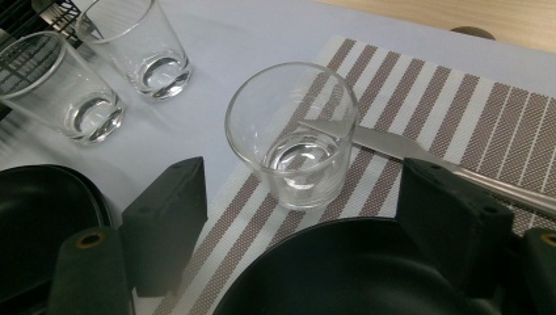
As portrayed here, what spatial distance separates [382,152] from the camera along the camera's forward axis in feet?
0.728

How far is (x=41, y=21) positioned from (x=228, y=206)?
318mm

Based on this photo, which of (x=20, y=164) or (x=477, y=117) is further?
(x=20, y=164)

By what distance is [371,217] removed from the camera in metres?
0.178

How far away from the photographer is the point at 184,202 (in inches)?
3.11

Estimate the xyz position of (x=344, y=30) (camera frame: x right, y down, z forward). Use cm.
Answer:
(6.9, -13.0, 29.3)

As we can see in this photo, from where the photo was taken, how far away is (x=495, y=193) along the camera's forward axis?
0.193 metres

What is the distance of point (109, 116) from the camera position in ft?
0.950

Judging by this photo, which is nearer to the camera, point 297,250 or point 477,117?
point 297,250

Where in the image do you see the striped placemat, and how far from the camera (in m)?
[420, 99], 0.240 m

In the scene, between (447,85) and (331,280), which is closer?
(331,280)

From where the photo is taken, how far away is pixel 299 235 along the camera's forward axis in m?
0.182

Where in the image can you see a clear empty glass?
(295, 134)

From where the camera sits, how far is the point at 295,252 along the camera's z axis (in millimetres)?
182

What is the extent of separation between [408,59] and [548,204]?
0.153 m

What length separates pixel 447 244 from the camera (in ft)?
0.240

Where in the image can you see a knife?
(420, 154)

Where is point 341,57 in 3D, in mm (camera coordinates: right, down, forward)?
(63, -97, 278)

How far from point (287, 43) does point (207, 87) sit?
0.313 feet

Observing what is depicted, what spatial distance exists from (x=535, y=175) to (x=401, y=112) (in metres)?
0.099
